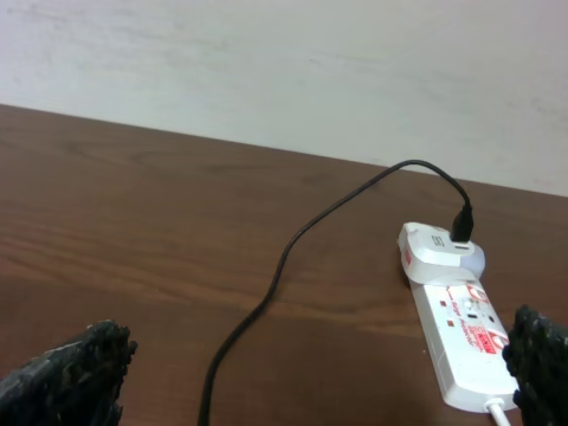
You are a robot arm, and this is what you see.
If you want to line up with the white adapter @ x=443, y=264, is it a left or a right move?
right
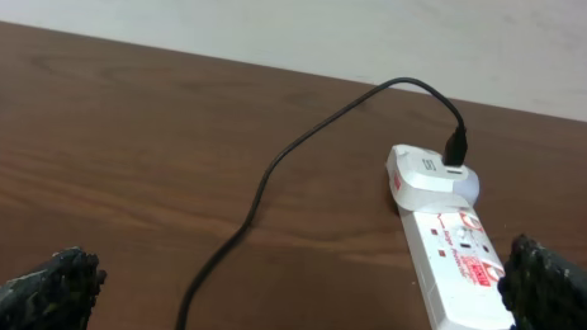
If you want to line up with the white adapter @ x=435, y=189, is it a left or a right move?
right
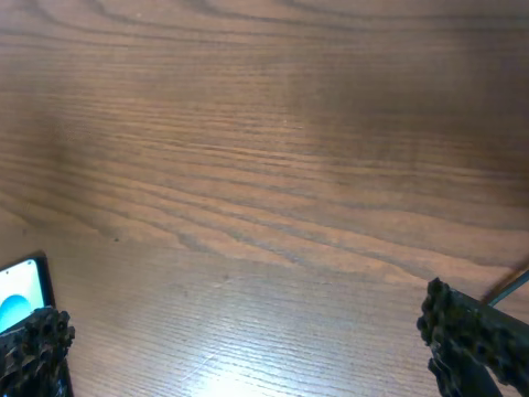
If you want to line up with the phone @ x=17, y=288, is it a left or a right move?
left
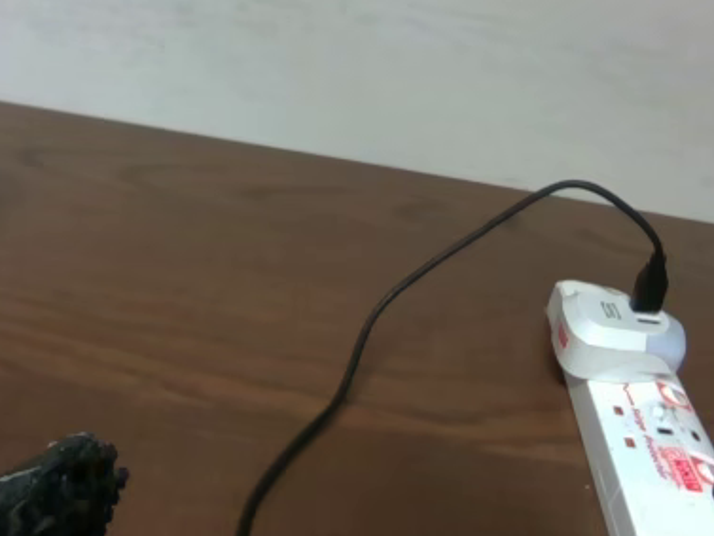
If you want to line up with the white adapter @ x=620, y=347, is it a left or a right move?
right
